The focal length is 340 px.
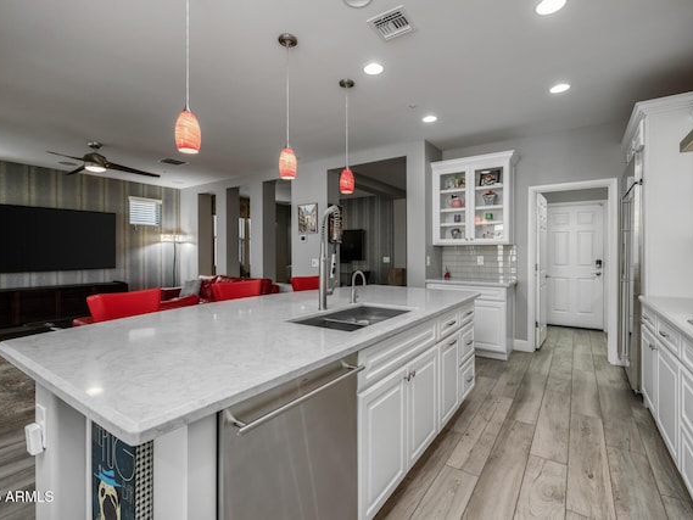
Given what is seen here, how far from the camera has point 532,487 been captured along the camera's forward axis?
70.3 inches

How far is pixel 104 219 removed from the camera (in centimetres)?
666

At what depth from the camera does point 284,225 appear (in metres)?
10.4

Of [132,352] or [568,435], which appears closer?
[132,352]

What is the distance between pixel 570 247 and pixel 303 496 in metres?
5.84

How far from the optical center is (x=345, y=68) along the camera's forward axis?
2.73 meters

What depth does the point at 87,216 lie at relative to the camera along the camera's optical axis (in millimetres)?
6447

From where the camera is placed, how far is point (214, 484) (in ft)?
2.80

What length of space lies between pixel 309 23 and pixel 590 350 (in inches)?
184

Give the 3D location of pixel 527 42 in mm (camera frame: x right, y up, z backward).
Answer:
(1260, 1511, -2342)

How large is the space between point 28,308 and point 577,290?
872 cm

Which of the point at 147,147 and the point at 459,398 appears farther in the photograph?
the point at 147,147

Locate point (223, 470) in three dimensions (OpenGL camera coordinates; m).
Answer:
(-0.30, -0.52, -0.85)

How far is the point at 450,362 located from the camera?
2274 mm

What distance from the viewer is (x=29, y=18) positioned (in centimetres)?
221

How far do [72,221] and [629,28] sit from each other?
789cm

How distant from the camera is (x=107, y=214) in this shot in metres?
6.72

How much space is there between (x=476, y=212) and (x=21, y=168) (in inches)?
286

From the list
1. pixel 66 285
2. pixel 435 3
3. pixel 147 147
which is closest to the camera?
pixel 435 3

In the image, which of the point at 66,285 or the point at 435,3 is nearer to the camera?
the point at 435,3

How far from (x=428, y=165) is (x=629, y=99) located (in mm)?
2085

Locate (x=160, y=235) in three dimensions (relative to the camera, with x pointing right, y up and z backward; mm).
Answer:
(-4015, 528, -7565)

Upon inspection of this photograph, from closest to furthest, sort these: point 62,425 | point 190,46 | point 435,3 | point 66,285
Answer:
point 62,425 < point 435,3 < point 190,46 < point 66,285
